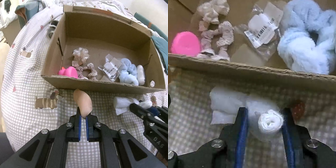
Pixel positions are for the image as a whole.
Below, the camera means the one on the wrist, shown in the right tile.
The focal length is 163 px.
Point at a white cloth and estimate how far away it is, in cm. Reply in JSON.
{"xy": [226, 105], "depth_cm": 12.9}
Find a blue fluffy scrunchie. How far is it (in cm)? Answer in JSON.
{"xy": [306, 39], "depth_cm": 15.1}
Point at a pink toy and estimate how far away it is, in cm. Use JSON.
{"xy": [186, 44], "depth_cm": 20.0}
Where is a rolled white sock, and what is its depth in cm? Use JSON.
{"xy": [270, 123], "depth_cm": 10.2}
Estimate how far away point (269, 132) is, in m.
0.101
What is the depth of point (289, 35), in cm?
17.0
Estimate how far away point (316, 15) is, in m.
0.163
